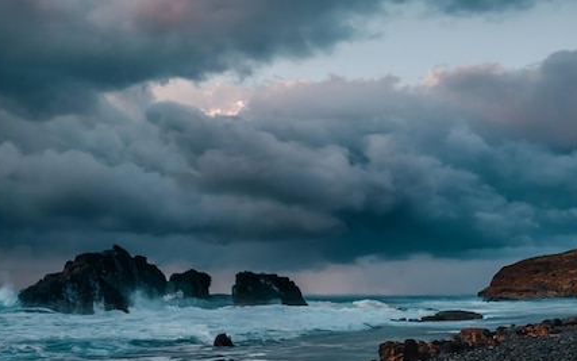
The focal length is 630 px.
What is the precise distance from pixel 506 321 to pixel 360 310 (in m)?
25.4

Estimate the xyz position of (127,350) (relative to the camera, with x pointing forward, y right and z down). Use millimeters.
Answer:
(36791, -9180, 9779)

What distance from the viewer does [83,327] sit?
47211mm

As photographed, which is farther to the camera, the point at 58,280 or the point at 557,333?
the point at 58,280

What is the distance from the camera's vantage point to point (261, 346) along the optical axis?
3959 centimetres

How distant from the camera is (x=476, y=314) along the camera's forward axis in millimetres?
64180

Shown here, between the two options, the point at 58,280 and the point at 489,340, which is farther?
the point at 58,280

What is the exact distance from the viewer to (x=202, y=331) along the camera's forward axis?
4565cm

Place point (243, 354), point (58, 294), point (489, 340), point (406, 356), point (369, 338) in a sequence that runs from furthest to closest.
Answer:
point (58, 294) > point (369, 338) > point (243, 354) > point (489, 340) > point (406, 356)

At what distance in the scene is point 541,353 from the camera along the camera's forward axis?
792 inches

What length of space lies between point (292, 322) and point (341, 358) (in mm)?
25665

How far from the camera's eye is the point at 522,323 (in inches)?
1984

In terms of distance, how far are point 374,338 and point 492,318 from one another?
23.5 metres

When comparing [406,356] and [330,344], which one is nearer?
[406,356]

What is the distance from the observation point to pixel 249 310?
7226 centimetres

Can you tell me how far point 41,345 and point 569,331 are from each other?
1107 inches

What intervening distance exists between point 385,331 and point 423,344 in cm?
2400

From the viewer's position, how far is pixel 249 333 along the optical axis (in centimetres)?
4698

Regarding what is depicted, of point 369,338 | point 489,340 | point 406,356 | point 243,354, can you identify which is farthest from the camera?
point 369,338

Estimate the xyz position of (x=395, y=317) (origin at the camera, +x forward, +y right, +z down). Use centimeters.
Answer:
(7046, 1201, 1536)

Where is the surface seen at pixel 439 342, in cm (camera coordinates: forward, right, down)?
(2681, 649, 697)

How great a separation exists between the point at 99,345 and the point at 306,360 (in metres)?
13.9

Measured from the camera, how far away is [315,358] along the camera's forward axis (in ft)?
104
